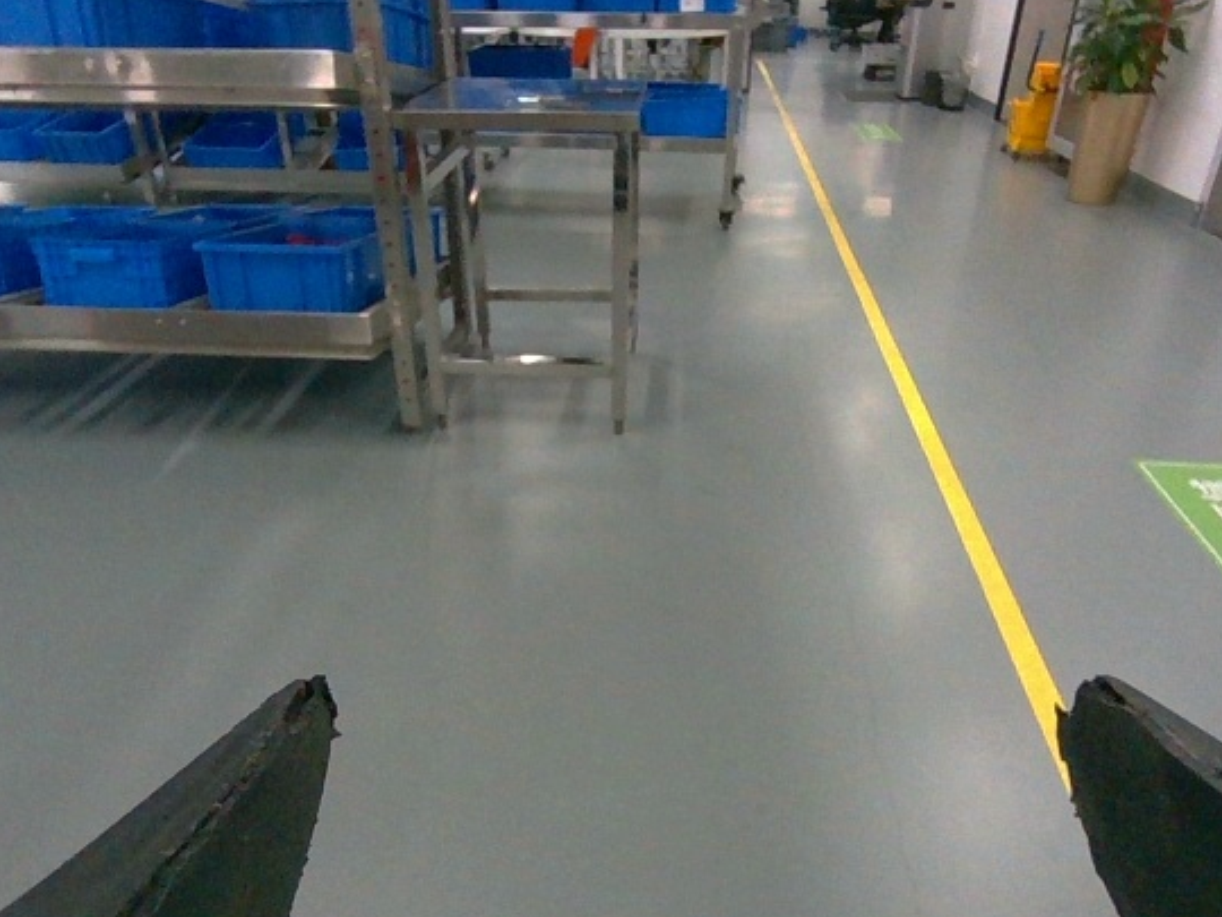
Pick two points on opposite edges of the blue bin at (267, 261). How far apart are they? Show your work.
Real span: about 39.9 cm
Opposite edges: (204, 261), (381, 261)
Apparent span = 381 - 204 = 177 px
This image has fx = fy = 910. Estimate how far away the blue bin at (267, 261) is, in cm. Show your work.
Distance = focal length * real span / apparent span = 910 * 39.9 / 177 = 205.1 cm
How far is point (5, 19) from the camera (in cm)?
186.2
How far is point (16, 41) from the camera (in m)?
1.876
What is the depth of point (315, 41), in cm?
222.9
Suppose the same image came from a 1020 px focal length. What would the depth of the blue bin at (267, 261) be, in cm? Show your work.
Distance = focal length * real span / apparent span = 1020 * 39.9 / 177 = 229.9 cm
